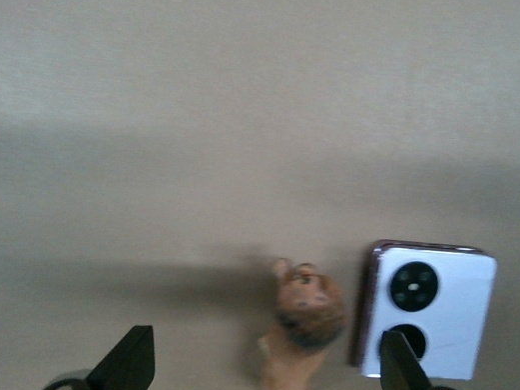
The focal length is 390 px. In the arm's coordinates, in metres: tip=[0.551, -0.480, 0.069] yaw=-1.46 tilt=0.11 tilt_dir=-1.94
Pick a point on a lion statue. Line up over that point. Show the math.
Lion statue: at (296, 337)
Where the gripper would land: (263, 292)
Offset right in the image ≈ 0.013 m
Offset up in the image ≈ 0.003 m
Image right, in the arm's axes = (cos(yaw), sin(yaw)) = (cos(-1.46), sin(-1.46)) = (0.111, -0.994)
Image up, in the arm's axes = (-sin(yaw), cos(yaw)) = (0.994, 0.111)
Move = offset right × image right + offset up × image up = 0.013 × (0.111, -0.994) + 0.003 × (0.994, 0.111) = (0.004, -0.013) m
Target = tip + move = (0.551, -0.480) + (0.004, -0.013) = (0.555, -0.493) m
Length of the move = √(0.004² + (-0.013)²) = 0.014 m
Already lined up (within 0.02 m)? 0.014 < 0.02, so yes
